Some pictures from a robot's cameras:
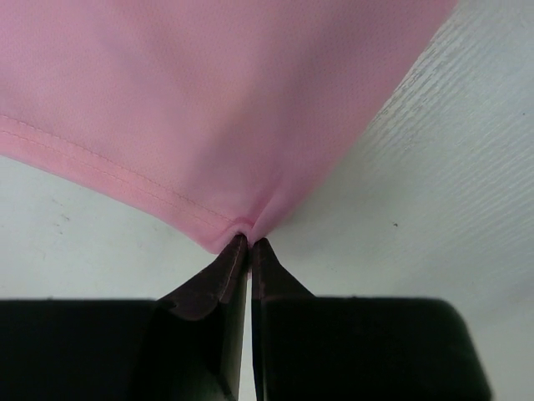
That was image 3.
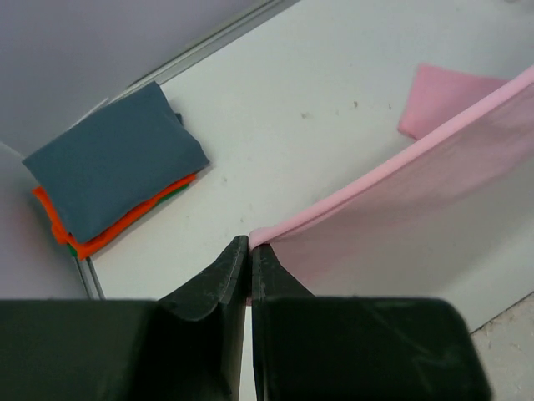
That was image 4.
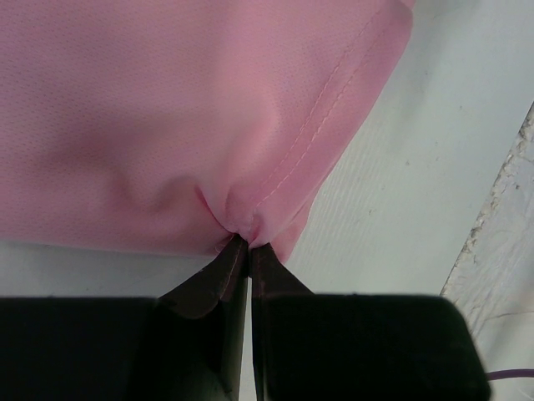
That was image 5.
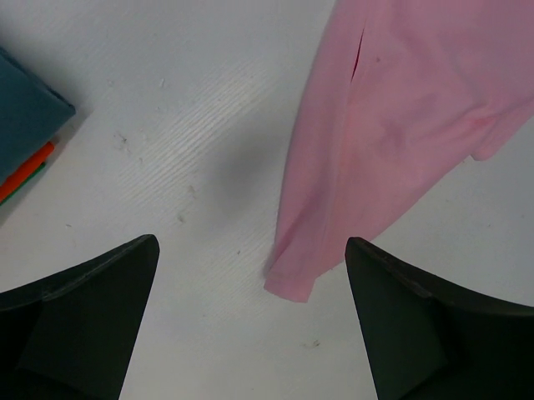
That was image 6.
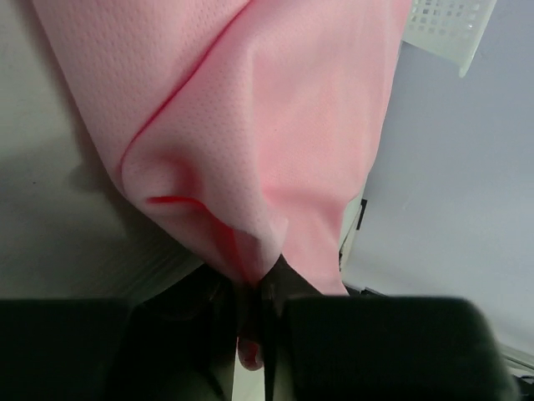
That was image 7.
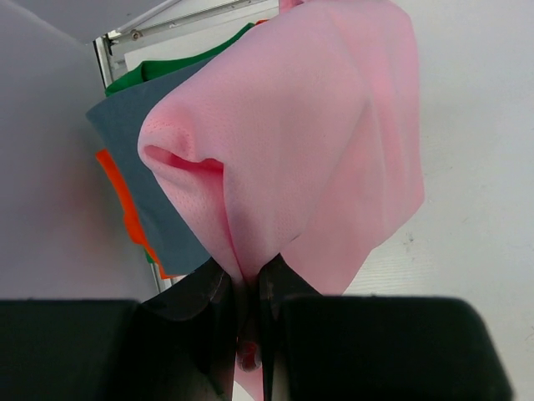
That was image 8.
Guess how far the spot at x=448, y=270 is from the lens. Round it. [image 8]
36 cm
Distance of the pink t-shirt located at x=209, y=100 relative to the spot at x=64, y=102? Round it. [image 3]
6 cm
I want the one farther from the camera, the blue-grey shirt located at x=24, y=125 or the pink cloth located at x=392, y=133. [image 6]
the pink cloth
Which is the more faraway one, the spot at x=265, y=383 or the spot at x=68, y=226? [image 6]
the spot at x=265, y=383
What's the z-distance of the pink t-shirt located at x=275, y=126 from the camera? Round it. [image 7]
13 cm
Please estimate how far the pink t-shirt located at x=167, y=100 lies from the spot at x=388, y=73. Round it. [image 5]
10 cm
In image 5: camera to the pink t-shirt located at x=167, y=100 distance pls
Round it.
12 cm
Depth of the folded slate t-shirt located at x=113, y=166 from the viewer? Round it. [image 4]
56 cm
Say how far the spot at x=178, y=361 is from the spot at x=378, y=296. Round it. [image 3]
16 cm
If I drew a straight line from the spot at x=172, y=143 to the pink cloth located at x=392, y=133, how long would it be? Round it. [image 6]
20 cm
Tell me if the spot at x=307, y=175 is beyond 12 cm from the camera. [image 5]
yes
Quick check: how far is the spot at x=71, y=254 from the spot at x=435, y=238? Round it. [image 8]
39 cm
